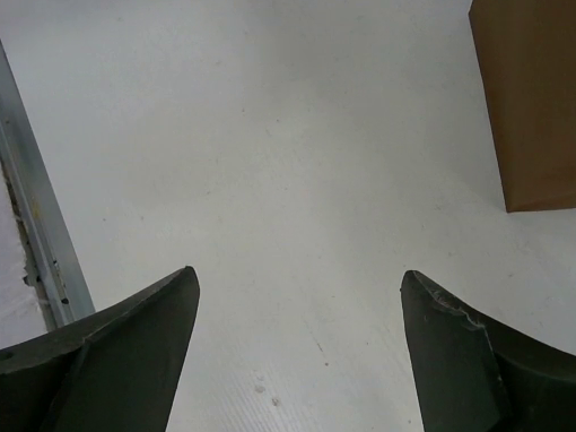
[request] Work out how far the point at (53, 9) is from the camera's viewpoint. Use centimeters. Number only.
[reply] 54.4
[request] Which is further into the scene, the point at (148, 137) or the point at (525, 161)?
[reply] point at (148, 137)
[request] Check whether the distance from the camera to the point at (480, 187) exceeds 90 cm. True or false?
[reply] false
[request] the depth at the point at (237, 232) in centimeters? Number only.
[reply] 39.1
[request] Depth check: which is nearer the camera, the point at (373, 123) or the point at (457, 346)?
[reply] point at (457, 346)
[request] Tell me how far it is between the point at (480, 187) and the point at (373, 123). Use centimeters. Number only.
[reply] 11.1
